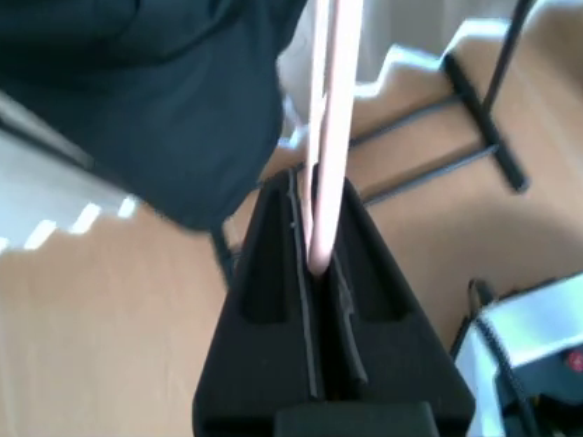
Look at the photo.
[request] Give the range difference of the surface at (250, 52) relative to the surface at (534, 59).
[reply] -677 millimetres
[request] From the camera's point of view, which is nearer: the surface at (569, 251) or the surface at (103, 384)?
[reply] the surface at (569, 251)
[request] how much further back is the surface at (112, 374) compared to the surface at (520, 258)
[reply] 174 millimetres
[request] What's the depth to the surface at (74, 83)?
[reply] 373 millimetres
